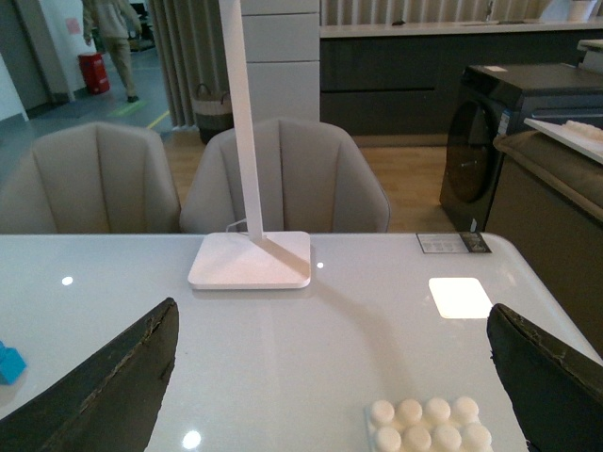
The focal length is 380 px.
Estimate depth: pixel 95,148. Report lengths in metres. Somewhere near 0.95 m.
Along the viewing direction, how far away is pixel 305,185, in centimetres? It's about 94 cm away.
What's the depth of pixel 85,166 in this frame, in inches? Approximately 37 in.
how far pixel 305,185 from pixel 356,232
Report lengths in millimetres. 173 mm
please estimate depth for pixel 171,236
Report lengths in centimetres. Its depth is about 85 cm.
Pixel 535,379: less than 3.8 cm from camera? no
